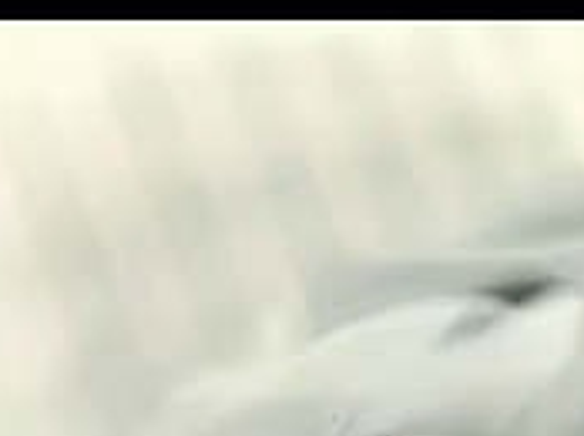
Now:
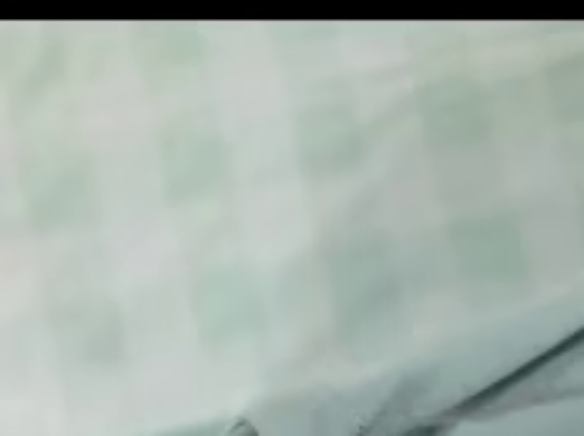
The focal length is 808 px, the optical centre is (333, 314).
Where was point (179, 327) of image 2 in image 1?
out of view
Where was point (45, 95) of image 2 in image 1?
out of view
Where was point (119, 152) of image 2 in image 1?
out of view
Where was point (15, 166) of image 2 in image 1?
out of view
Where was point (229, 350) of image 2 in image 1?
out of view
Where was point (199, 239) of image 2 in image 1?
out of view
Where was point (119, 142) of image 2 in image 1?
out of view
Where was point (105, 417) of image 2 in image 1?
out of view
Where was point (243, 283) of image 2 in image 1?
out of view
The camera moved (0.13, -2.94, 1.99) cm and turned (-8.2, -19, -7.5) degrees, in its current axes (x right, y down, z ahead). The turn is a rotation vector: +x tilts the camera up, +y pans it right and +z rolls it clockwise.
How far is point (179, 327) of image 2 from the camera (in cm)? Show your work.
Match in image 1: out of view, so can't triangulate
Estimated depth ~ 45.2 cm
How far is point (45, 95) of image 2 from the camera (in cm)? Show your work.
Match in image 1: out of view, so can't triangulate
Estimated depth ~ 46.3 cm
